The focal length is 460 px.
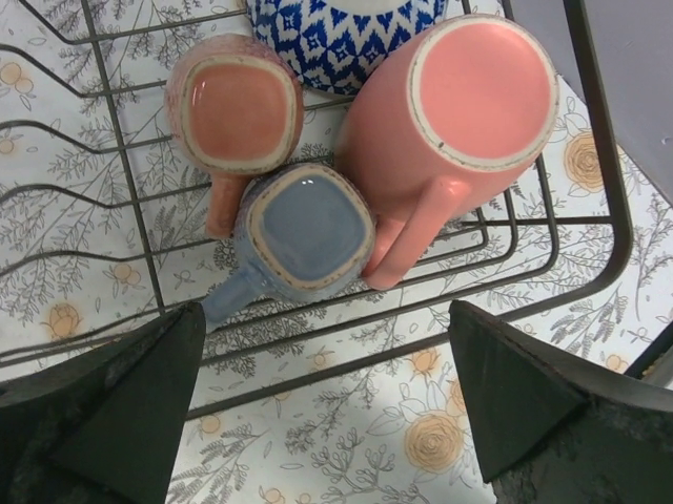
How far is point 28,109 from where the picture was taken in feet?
0.854

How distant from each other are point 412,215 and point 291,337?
13.1cm

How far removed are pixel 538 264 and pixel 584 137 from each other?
0.091 m

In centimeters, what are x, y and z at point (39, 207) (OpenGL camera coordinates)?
(-17.4, 2.6, -26.1)

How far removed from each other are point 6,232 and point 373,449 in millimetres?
258

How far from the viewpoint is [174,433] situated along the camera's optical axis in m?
0.120

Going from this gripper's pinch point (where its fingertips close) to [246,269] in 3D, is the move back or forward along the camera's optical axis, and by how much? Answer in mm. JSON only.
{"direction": "forward", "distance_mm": 26}

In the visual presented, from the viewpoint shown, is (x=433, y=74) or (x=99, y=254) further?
(x=99, y=254)

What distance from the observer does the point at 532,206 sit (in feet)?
0.991

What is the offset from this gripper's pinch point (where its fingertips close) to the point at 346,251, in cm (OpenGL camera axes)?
(0.7, 2.0, -2.0)

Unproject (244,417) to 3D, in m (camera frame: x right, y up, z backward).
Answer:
(-0.057, -0.102, -0.277)

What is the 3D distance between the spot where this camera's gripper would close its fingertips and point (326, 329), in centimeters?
13.7

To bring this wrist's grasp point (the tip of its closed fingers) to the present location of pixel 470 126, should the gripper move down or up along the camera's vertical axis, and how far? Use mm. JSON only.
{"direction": "up", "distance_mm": 64}

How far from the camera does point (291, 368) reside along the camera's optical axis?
0.281 meters

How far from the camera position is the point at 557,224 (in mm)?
303

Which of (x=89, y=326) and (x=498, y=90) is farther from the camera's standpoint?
(x=89, y=326)

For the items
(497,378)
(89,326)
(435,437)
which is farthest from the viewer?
(435,437)

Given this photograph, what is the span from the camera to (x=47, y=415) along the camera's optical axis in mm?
67

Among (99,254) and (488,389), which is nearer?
(488,389)

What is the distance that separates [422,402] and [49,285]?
0.239 meters

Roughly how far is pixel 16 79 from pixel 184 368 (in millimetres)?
235

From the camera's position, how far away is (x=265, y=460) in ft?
0.914

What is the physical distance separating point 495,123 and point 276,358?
0.187 metres

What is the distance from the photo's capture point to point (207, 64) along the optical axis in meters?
0.161

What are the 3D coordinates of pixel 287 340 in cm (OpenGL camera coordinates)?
(-3.0, -5.5, -27.9)

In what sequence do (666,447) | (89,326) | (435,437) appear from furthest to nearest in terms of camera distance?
(435,437) > (89,326) > (666,447)

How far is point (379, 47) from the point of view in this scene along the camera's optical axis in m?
0.229
